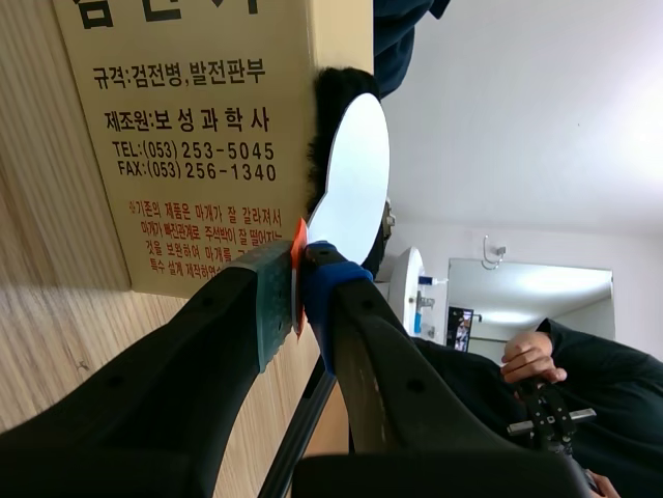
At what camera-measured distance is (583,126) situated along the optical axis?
55.95 inches

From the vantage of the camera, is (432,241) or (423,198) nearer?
(423,198)

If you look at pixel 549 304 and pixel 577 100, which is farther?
pixel 549 304

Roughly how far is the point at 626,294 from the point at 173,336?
8.469ft

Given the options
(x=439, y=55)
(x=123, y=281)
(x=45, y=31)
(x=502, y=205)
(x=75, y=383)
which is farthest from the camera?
(x=502, y=205)

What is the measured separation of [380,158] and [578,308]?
9.207 feet

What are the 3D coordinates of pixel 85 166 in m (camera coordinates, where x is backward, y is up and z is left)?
(-0.170, 0.034, 0.107)

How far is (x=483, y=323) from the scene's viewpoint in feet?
9.69

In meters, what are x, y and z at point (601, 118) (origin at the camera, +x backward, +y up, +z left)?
(-1.371, 0.438, -0.902)

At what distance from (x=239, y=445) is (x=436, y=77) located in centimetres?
130.4

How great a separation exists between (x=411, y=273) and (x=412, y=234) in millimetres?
433

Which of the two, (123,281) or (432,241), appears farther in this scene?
(432,241)

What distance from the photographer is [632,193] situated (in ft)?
5.84

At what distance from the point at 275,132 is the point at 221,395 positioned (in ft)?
0.30

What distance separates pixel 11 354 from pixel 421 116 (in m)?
1.55

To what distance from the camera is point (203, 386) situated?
0.243 feet

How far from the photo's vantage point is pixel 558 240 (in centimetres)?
228.4

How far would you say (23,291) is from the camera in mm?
149

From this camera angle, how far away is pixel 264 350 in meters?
0.10

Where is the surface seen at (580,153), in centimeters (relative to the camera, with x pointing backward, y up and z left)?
(-157.0, 36.6, -94.9)

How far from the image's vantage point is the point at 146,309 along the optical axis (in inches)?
8.33

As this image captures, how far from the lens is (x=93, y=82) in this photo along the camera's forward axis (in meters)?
0.16

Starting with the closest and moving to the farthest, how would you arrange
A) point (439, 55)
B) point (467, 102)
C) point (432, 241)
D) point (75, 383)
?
1. point (75, 383)
2. point (439, 55)
3. point (467, 102)
4. point (432, 241)
